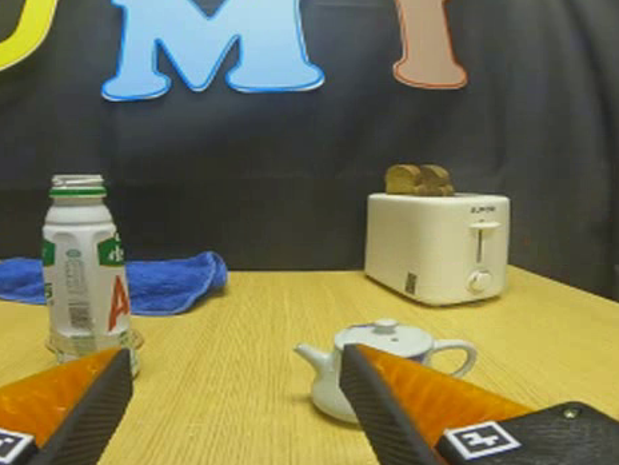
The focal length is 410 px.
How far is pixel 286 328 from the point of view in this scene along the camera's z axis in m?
0.417

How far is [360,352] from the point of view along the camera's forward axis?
149 mm

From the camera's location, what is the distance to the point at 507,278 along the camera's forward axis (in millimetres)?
645

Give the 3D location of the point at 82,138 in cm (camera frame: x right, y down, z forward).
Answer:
(-37.2, -18.1, 58.0)

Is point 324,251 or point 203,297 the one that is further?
point 324,251

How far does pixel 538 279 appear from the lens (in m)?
0.622

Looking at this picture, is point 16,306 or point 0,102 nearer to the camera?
point 16,306

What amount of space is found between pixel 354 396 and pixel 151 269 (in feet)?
1.468

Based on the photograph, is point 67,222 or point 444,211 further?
point 444,211

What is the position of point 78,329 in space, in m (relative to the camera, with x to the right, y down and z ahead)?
(-0.140, 0.071, 0.215)

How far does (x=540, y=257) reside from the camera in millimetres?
770

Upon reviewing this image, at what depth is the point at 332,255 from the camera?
69.4cm

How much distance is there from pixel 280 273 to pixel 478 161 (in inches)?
17.94

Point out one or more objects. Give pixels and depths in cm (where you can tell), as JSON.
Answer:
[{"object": "small white teapot", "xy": [330, 390]}, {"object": "white toaster", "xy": [435, 246], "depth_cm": 48.9}, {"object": "blue cloth", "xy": [152, 282], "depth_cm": 47.7}, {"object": "bottle", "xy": [84, 277], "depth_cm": 21.4}]

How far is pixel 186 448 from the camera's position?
0.191m

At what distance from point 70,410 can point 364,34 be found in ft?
2.497

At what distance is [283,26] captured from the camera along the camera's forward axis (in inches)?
24.63

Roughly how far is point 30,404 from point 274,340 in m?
0.304
